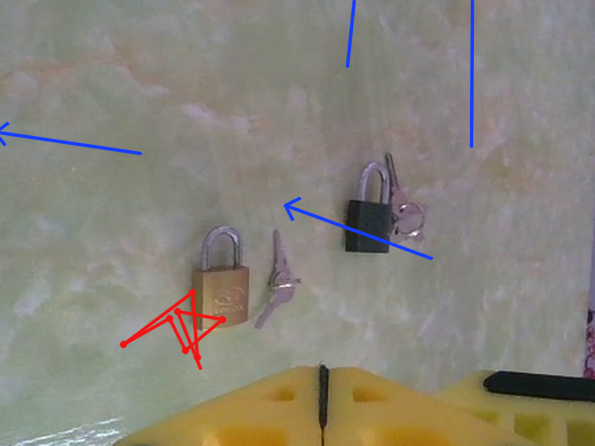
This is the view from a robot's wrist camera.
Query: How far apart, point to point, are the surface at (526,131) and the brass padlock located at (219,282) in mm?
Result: 353 mm
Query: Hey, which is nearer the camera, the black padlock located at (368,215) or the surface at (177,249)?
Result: the surface at (177,249)
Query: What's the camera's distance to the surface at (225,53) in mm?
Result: 228 mm
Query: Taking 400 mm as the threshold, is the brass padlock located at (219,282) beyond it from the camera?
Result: no
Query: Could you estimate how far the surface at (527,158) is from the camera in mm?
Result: 470 mm
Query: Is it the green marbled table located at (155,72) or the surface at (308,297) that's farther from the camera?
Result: the surface at (308,297)
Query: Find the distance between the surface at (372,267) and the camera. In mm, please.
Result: 314 mm
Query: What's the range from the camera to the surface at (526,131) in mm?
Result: 464 mm
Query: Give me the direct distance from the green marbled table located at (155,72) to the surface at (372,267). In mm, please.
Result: 169 mm
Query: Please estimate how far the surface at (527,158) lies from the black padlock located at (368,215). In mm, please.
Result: 253 mm
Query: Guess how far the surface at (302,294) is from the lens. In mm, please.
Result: 273 mm
